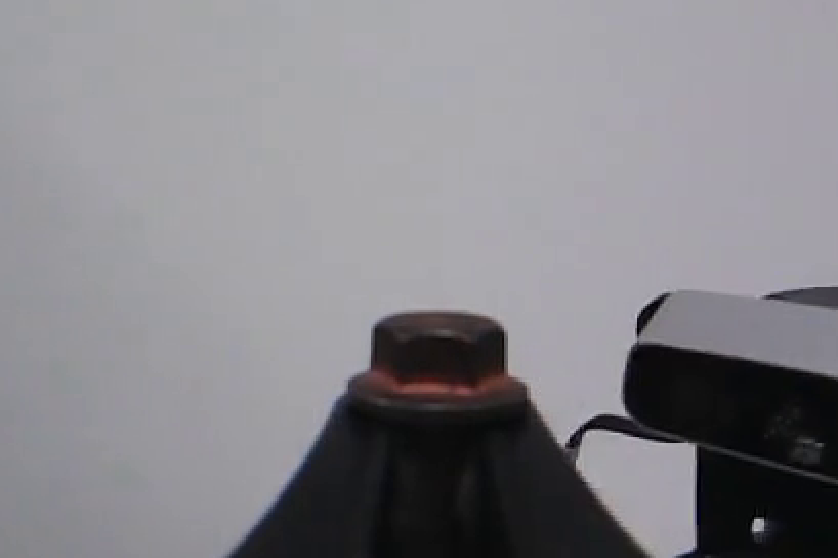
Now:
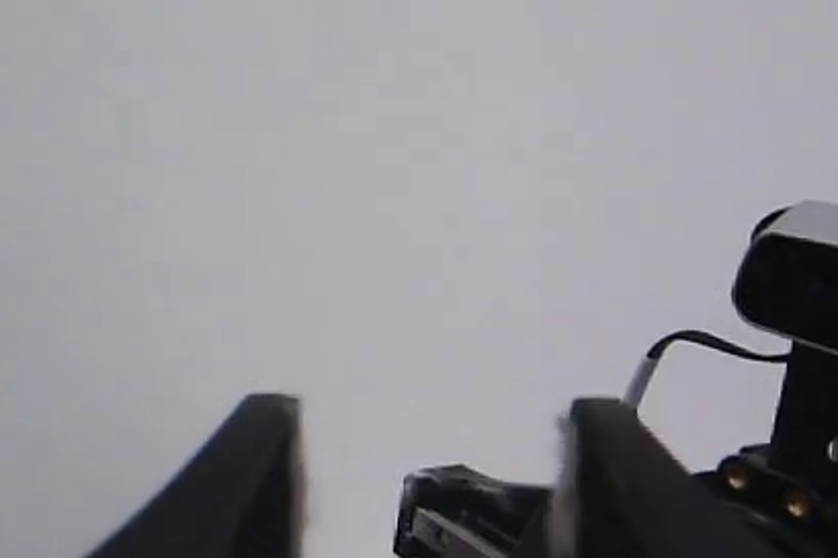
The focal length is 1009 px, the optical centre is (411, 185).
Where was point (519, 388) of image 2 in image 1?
hidden
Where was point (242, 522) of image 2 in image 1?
on the gripper
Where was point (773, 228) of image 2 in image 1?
moved
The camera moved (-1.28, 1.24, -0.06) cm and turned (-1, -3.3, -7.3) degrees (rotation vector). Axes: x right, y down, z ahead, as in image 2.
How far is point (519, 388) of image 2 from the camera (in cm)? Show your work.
Match in image 1: hidden, so can't triangulate
Estimated depth ~ 71.6 cm
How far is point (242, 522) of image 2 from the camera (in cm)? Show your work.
Match in image 1: it moves with the camera, so can't triangulate
Estimated depth ~ 9.1 cm
